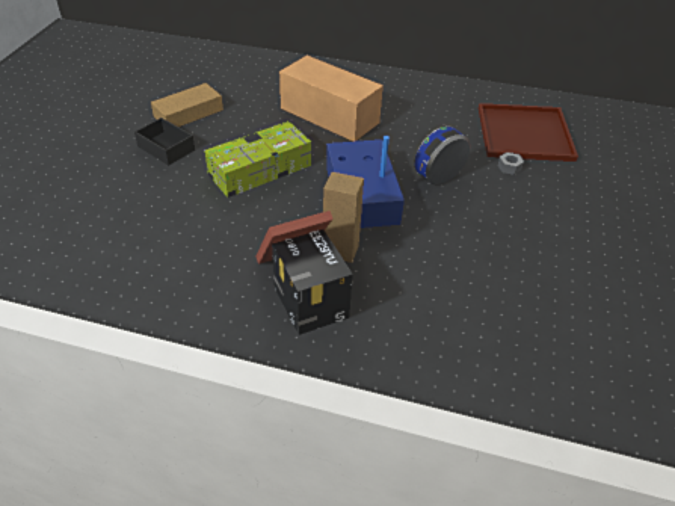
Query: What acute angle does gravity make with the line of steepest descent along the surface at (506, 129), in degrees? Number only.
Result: 90
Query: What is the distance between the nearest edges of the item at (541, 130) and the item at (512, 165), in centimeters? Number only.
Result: 0.8
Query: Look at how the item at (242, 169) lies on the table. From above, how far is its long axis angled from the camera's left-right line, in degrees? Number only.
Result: 34
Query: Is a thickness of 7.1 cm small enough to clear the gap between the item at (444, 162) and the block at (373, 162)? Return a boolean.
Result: False
